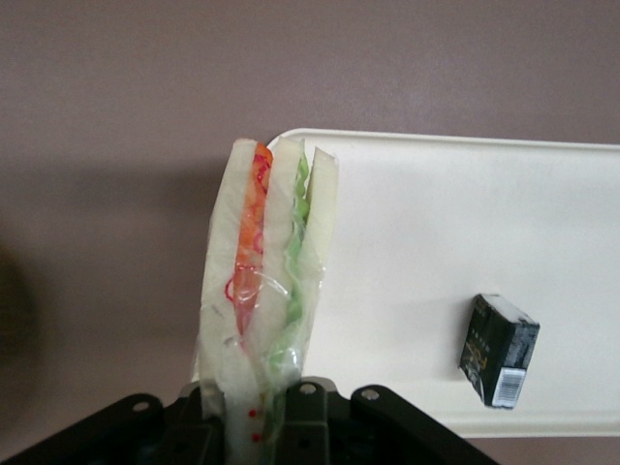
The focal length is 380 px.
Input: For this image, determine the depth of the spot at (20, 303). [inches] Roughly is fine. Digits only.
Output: 12
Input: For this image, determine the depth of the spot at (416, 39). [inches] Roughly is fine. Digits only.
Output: 11
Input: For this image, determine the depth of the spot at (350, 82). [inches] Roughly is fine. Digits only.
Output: 11
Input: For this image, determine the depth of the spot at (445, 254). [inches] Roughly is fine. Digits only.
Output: 13
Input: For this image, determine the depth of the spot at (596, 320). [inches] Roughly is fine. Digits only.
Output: 14
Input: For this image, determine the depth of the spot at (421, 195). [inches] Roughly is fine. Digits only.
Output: 12
